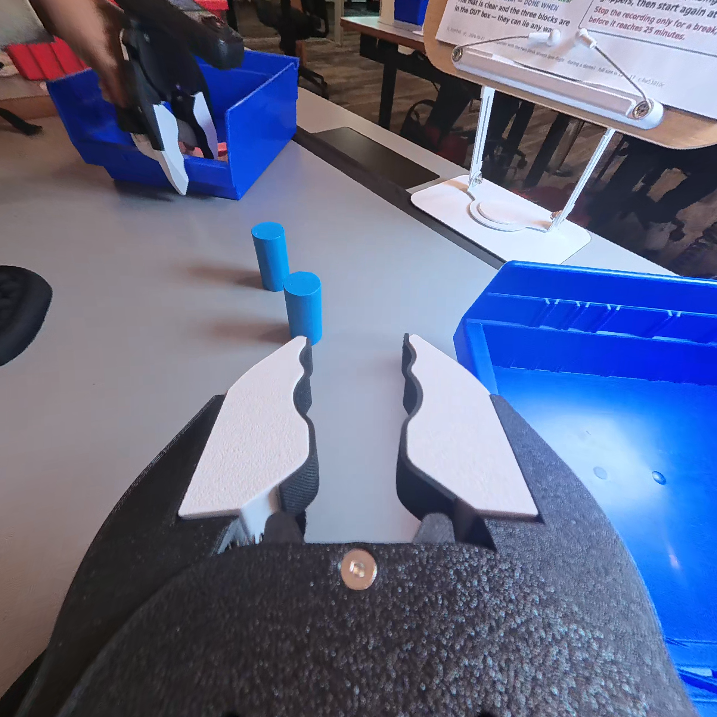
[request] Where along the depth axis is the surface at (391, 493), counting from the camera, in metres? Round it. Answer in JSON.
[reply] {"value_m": 0.21}
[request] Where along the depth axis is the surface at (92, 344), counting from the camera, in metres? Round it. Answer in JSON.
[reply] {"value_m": 0.26}
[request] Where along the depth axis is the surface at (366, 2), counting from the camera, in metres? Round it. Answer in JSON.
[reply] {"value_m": 4.49}
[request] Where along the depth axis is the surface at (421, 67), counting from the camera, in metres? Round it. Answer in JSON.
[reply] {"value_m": 1.64}
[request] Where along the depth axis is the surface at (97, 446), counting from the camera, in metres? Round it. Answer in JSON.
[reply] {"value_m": 0.21}
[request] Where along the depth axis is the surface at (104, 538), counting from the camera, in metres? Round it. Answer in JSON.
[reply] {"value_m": 0.06}
